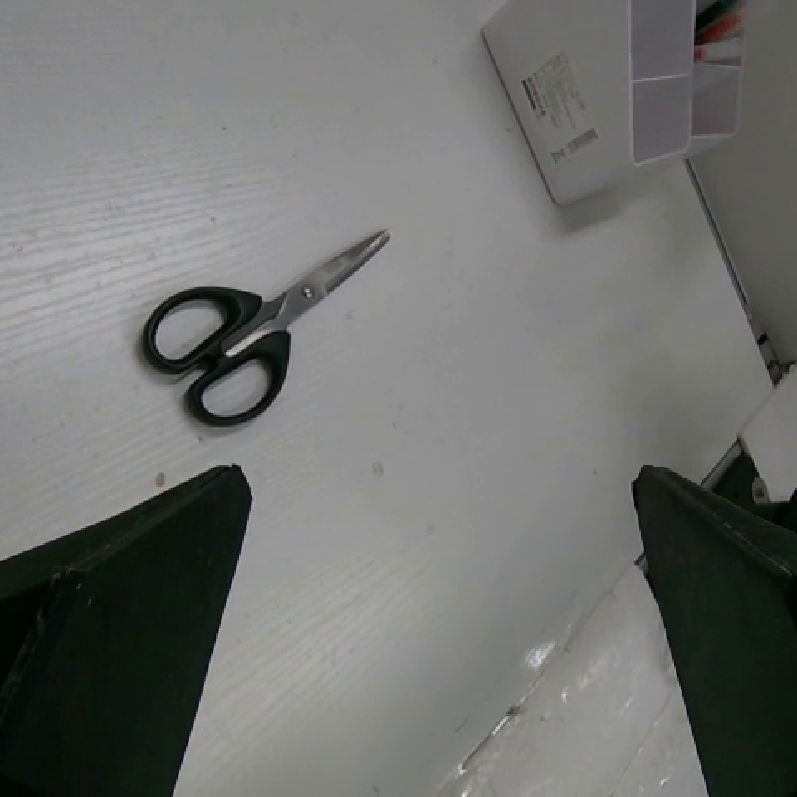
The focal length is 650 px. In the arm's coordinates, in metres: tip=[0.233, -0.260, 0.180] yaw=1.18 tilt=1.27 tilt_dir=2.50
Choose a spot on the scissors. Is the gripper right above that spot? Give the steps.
Scissors: at (253, 336)
Going straight down, the gripper lands at: (199, 536)
Offset right in the image ≈ 0.012 m
Offset up in the image ≈ 0.094 m
Image right, in the arm's axes = (cos(yaw), sin(yaw)) = (cos(1.18), sin(1.18)) = (0.381, 0.925)
Image up, in the arm's axes = (-sin(yaw), cos(yaw)) = (-0.925, 0.381)
Move = offset right × image right + offset up × image up = 0.012 × (0.381, 0.925) + 0.094 × (-0.925, 0.381) = (-0.082, 0.047) m
Goal = tip + move = (0.233, -0.260) + (-0.082, 0.047) = (0.151, -0.213) m
Distance to move = √((-0.082)² + 0.047²) = 0.095 m
Lined up (within 0.02 m)? 0.095 ≥ 0.02, so no
